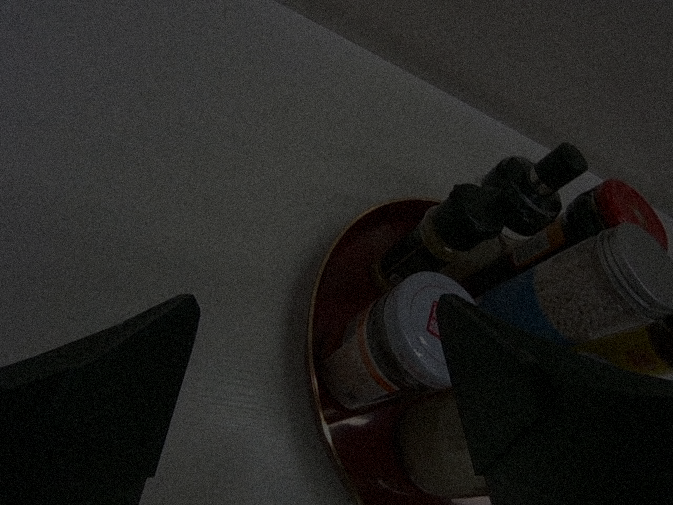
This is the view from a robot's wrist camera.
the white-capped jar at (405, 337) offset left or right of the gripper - right 4.2 cm
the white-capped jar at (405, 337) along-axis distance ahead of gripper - 1.4 cm
